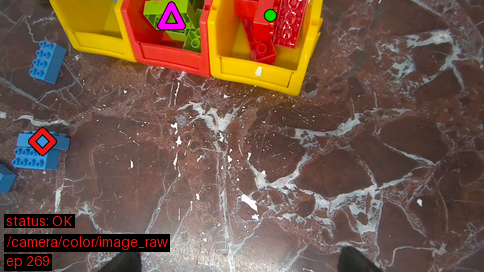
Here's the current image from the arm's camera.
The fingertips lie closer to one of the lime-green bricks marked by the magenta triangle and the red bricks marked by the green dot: the red bricks.
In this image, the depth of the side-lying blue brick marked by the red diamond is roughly 0.312 m.
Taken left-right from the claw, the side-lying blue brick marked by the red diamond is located 0.297 m to the left.
